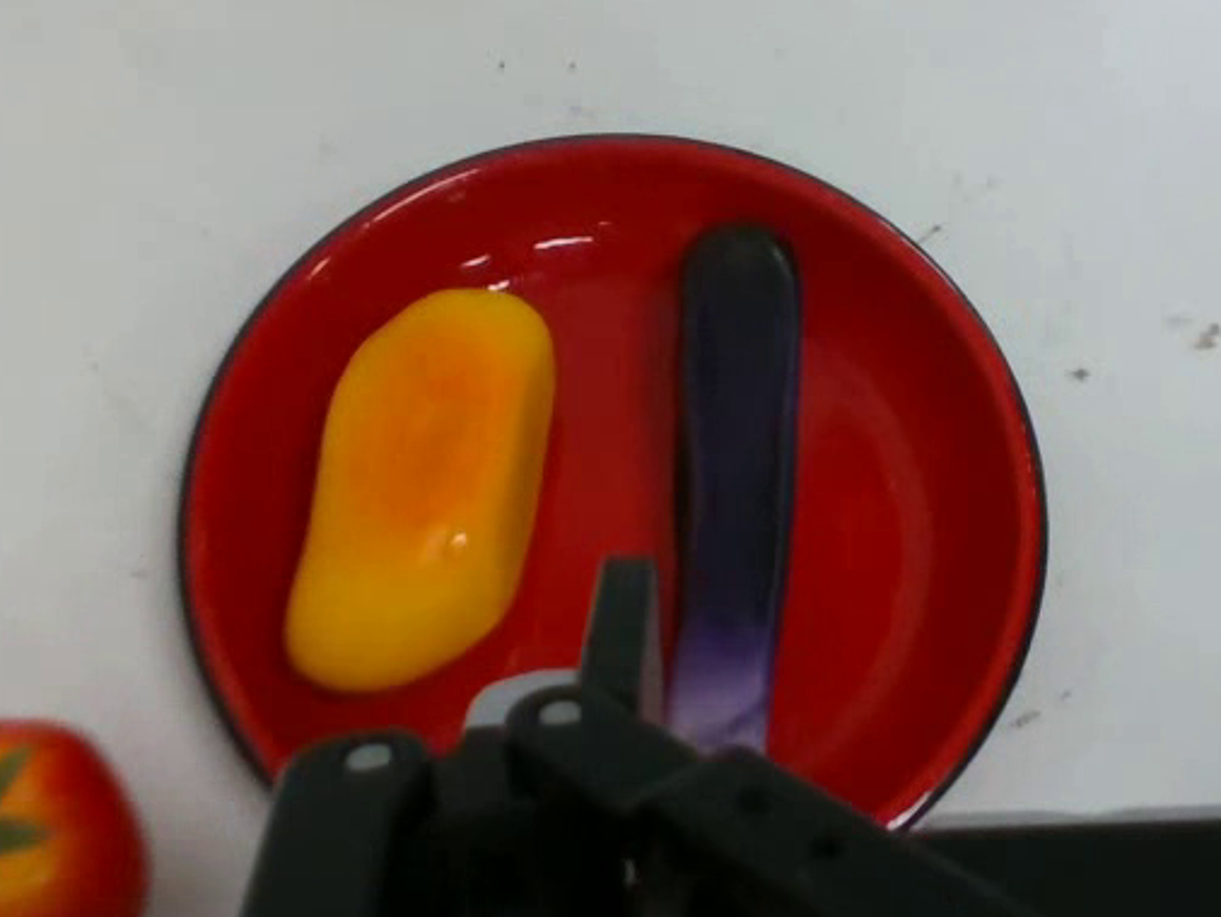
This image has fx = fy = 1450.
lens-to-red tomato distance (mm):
339
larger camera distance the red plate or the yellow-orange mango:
red plate
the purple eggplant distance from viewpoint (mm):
416
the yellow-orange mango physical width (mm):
61
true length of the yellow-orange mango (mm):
118
